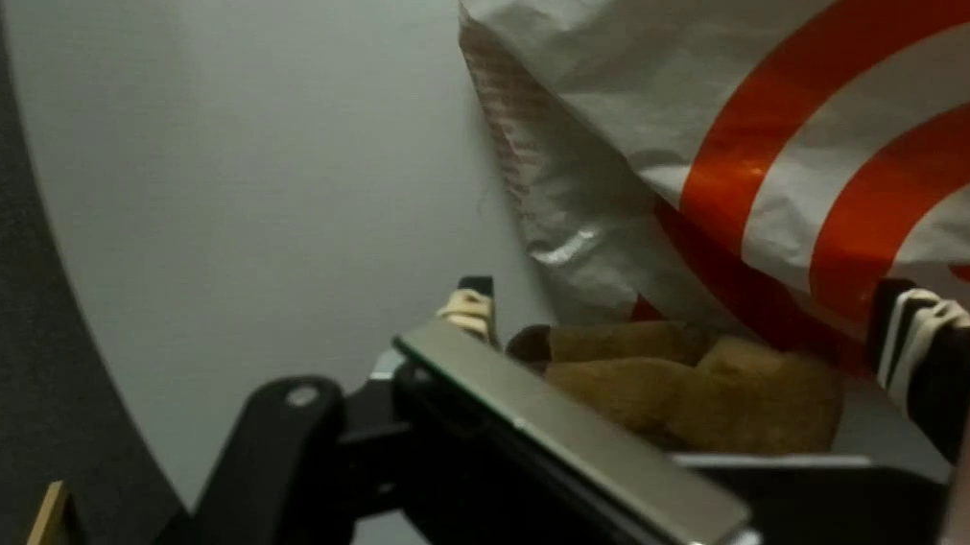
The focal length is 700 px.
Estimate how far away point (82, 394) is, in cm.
137.0
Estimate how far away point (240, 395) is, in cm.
29.3
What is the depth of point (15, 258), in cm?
131.0
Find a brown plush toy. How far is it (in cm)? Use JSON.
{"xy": [696, 388], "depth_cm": 23.6}
